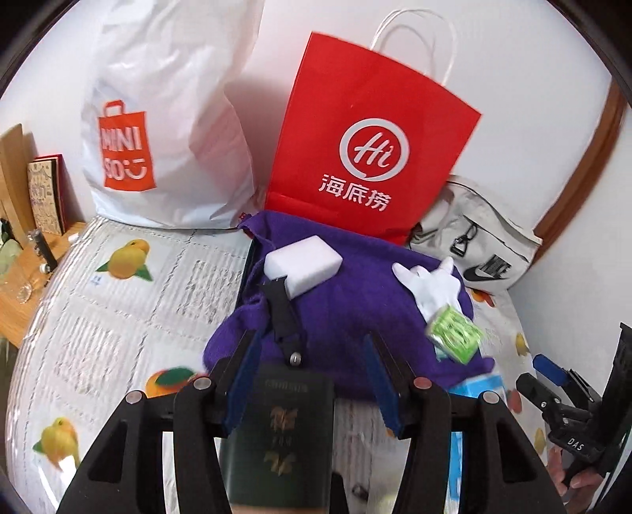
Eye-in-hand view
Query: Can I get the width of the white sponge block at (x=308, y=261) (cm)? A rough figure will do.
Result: ~6 centimetres
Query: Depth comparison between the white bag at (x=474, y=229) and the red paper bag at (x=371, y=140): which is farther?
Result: the white bag
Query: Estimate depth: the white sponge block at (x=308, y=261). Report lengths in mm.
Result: ~270 millimetres
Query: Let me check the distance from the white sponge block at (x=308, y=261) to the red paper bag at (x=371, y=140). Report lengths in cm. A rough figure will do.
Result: ~16 centimetres
